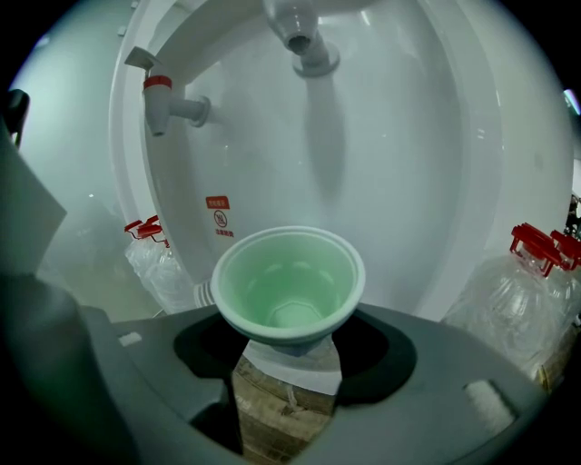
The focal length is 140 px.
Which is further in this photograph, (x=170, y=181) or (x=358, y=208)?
(x=170, y=181)

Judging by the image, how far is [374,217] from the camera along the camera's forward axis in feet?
0.258

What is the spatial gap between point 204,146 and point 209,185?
0.038 metres

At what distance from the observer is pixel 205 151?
0.348ft

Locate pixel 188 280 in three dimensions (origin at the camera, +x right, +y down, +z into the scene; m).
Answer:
(-0.147, 0.072, 0.164)

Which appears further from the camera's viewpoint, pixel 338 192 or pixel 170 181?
pixel 170 181

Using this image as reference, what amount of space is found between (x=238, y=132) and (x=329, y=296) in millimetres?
137

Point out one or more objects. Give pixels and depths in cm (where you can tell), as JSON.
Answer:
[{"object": "pale green cup", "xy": [289, 287], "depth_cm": 9.4}, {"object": "grey tap", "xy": [304, 40]}, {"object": "red-capped tap", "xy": [168, 104]}]

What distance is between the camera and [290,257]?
0.295 ft

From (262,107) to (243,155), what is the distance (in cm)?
3.8

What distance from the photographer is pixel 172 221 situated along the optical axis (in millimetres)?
136

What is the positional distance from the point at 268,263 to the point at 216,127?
12.1 centimetres

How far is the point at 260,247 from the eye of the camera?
0.085 meters

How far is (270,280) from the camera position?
90 mm

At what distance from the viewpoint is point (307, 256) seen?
8.8cm

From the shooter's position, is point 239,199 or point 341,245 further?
point 239,199

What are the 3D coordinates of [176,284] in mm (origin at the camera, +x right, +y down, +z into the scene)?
(-295, 140, 281)

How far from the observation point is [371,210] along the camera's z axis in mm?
78
